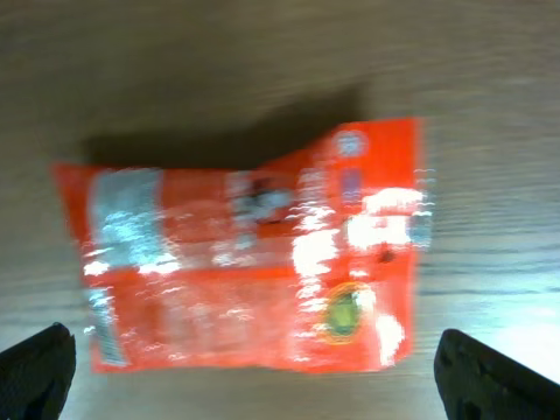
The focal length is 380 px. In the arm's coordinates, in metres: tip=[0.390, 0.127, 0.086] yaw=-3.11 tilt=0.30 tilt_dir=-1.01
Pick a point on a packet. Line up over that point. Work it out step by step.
Packet: pixel (250, 263)
Going straight down, the gripper lands at: (277, 266)
Offset right in the picture ≈ -0.012 m
Offset up in the picture ≈ 0.001 m
Picture right, in the arm's axes = (cos(yaw), sin(yaw)) = (cos(-3.11), sin(-3.11)) = (-1.000, -0.032)
Picture up, in the arm's axes = (-sin(yaw), cos(yaw)) = (0.032, -1.000)
Move = offset right × picture right + offset up × picture up = -0.012 × (-1.000, -0.032) + 0.001 × (0.032, -1.000) = (0.012, -0.001) m
Target = tip + move = (0.390, 0.127) + (0.012, -0.001) = (0.402, 0.126) m
Length of the move = √(0.012² + (-0.001)²) = 0.012 m
Lined up already (within 0.02 m)? 0.012 < 0.02, so yes
